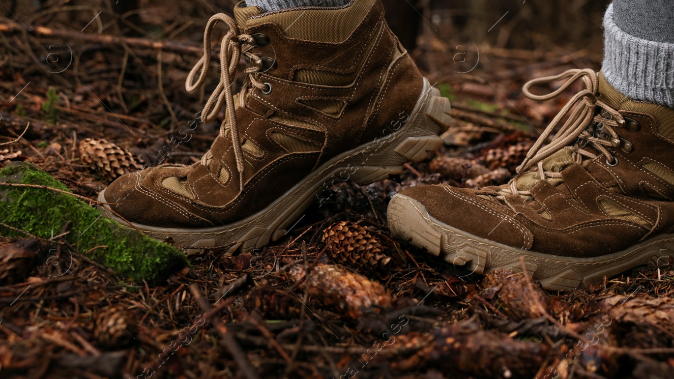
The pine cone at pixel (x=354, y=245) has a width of 30 mm.
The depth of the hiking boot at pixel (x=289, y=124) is 534 mm.
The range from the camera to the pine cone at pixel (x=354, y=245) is 505 mm.
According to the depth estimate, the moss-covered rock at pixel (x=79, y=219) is 485 mm from the camera.
